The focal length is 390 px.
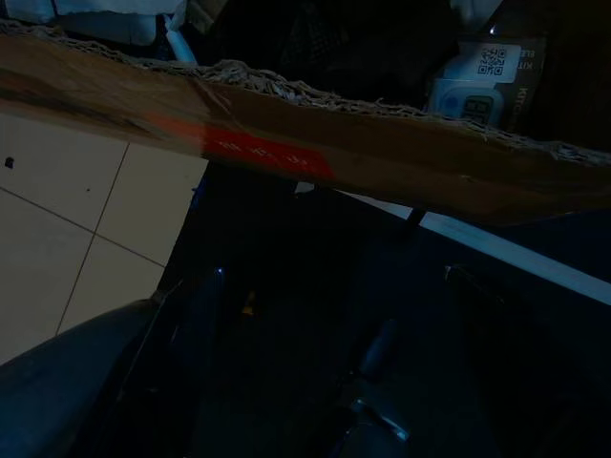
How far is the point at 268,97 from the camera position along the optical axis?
0.093 metres

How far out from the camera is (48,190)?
79.9 centimetres

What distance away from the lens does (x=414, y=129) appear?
0.281 ft

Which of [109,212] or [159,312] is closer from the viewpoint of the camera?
[159,312]

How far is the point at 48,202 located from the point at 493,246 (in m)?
0.871

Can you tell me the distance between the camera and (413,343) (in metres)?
0.637

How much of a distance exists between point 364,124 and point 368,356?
2.039ft

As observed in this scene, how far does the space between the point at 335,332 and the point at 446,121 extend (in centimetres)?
61.9

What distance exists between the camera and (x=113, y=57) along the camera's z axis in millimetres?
93

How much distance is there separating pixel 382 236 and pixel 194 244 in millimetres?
347

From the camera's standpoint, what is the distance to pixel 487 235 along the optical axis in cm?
63.6

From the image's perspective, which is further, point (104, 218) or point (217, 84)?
point (104, 218)

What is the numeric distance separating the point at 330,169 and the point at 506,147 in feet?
0.336

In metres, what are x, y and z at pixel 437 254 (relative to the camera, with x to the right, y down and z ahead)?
(0.220, 0.049, 0.642)

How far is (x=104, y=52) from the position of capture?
9.2 centimetres

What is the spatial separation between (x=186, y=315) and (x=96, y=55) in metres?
0.065

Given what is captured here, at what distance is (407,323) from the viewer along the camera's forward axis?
64.3 centimetres

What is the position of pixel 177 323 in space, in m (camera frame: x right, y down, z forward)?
(-0.026, 0.020, 0.078)

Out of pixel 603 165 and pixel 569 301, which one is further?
pixel 569 301

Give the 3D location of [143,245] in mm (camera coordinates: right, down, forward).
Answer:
(-319, 40, 751)

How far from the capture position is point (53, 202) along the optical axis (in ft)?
2.616
